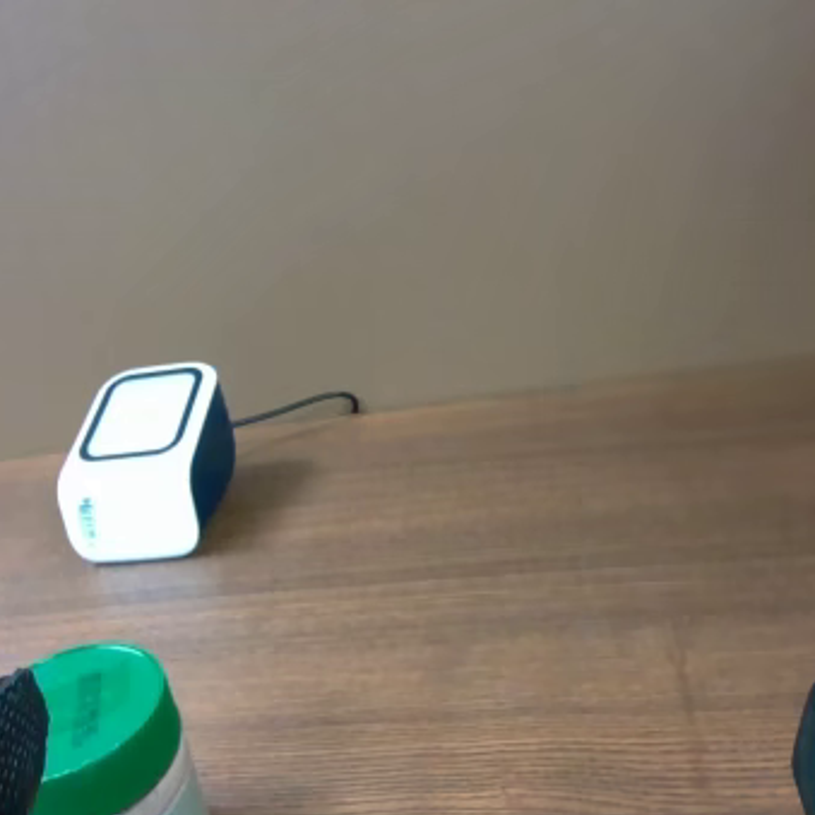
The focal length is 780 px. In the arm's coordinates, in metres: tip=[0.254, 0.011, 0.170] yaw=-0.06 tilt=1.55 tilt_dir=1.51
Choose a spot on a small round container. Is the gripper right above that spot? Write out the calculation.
Small round container: at (121, 813)
Where the gripper would land: below the picture
Gap right in the picture ≈ -0.112 m
Gap up in the picture ≈ 0.090 m
Picture right, in the arm's axes = (cos(yaw), sin(yaw)) = (cos(-0.06), sin(-0.06)) = (0.998, -0.060)
Picture up, in the arm's axes = (-sin(yaw), cos(yaw)) = (0.060, 0.998)
Move = gap right * picture right + gap up * picture up = -0.112 * (0.998, -0.060) + 0.090 * (0.060, 0.998) = (-0.106, 0.097) m
New position = tip + move = (0.254, 0.011) + (-0.106, 0.097) = (0.148, 0.108) m
Distance to move = sqrt((-0.106)^2 + 0.097^2) = 0.144 m
Lined up (within 0.02 m)? 0.144 >= 0.02, so no
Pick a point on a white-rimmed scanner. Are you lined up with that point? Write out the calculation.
White-rimmed scanner: at (147, 470)
Where the gripper would land: below the picture
Gap right in the picture ≈ -0.191 m
Gap up in the picture ≈ 0.346 m
Picture right, in the arm's axes = (cos(yaw), sin(yaw)) = (cos(-0.06), sin(-0.06)) = (0.998, -0.060)
Picture up, in the arm's axes = (-sin(yaw), cos(yaw)) = (0.060, 0.998)
Move = gap right * picture right + gap up * picture up = -0.191 * (0.998, -0.060) + 0.346 * (0.060, 0.998) = (-0.170, 0.357) m
New position = tip + move = (0.254, 0.011) + (-0.170, 0.357) = (0.084, 0.368) m
Distance to move = sqrt((-0.170)^2 + 0.357^2) = 0.395 m
Lined up (within 0.02 m)? 0.395 >= 0.02, so no
